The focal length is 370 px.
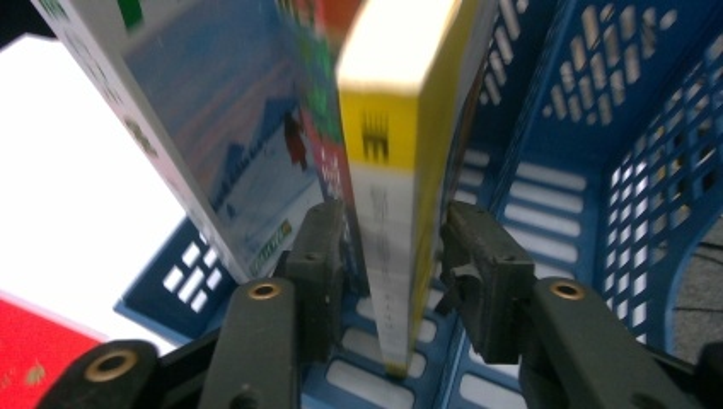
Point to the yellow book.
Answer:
(393, 109)

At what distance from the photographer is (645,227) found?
0.212m

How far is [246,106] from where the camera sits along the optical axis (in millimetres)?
204

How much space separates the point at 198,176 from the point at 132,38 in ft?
0.227

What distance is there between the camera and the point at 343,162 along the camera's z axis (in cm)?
14.7

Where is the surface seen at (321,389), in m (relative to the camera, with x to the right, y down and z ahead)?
(-0.025, 0.119, 0.237)

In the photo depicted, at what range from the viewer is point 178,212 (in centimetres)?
33.0

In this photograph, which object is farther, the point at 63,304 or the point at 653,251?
the point at 63,304

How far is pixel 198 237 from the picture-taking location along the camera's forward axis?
22.7 cm

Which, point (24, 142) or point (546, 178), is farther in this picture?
point (24, 142)

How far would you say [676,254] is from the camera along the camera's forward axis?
176 millimetres

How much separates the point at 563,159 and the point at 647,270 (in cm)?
14.5

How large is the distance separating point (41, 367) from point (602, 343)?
13.06 inches

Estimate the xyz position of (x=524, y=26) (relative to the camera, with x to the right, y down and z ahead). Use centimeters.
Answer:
(10.9, -12.0, 24.7)

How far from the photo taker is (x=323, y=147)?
0.145m

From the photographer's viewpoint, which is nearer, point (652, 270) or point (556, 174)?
point (652, 270)

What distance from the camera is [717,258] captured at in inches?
35.89

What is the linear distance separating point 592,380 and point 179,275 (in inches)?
8.82
